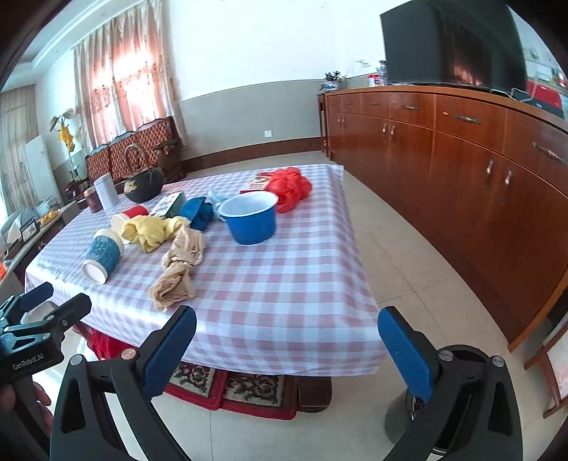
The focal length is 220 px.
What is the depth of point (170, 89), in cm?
190.4
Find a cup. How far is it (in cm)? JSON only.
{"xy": [101, 260], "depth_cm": 26.4}
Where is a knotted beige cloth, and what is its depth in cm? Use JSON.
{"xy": [174, 287], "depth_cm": 21.9}
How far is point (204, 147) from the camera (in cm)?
246.3
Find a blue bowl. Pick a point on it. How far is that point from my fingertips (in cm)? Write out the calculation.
Where the fingertips would meet: at (288, 304), depth ≈ 12.9 cm
Blue bowl: at (251, 223), depth ≈ 28.8 cm
Forward = object depth - fingertip depth = 28.8 - 12.9 = 15.9 cm
Right of the fingertips ≈ -4.8 cm
Down from the fingertips ≈ -6.5 cm
Distance = √(forward² + right² + down²) = √(15.9² + (-4.8)² + (-6.5)²) = 17.8 cm
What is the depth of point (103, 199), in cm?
59.5
